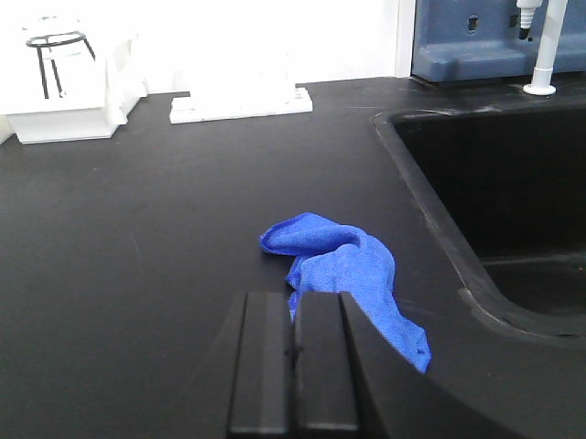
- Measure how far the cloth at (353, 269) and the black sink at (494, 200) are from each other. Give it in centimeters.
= 52.6
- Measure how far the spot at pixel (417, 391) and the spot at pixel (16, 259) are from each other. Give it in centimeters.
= 43.3
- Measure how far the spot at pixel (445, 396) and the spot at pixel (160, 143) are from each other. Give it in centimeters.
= 60.2
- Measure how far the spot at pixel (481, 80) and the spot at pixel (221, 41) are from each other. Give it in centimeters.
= 44.0
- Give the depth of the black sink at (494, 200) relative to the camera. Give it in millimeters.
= 729
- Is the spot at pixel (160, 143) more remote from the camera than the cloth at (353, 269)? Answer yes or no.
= Yes.
